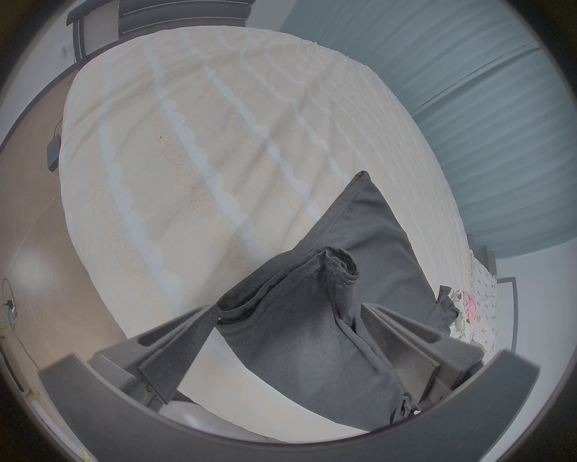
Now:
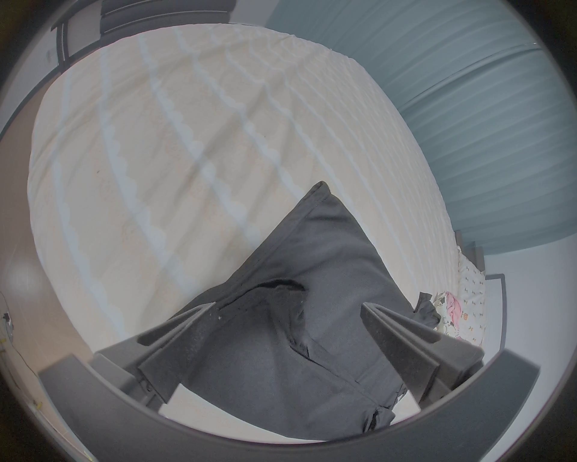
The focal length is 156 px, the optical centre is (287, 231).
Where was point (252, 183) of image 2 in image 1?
[310, 166]
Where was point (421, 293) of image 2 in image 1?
[441, 286]
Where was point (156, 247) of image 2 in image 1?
[228, 212]
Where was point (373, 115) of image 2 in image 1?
[392, 119]
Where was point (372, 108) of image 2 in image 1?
[390, 113]
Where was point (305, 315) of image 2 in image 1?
[356, 287]
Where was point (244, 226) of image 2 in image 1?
[306, 201]
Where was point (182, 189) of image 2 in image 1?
[252, 162]
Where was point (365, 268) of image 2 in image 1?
[399, 251]
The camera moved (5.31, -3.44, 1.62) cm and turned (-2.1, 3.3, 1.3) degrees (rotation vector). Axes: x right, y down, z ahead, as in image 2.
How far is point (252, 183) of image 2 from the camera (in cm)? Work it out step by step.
Same point in image 1: (310, 166)
Lens distortion: small
With the camera's turn undone = (310, 166) rotated by (2.1, -3.3, -1.3) degrees = (300, 159)
Parallax in x = 300 - 252 = 48 px
Pixels from centre = 300 - 287 = 13 px
Depth = (focal length × move right - pixels from centre × move ahead) / parallax = (156 × 5.31 - 13 × 1.62) / 48 = (828.36 - 21.06) / 48 = 807.3 / 48 = 16.8 cm
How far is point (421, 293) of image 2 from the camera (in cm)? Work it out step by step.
Same point in image 1: (441, 286)
Lens distortion: too large to triangulate
Estimated depth ≈ 32.9 cm
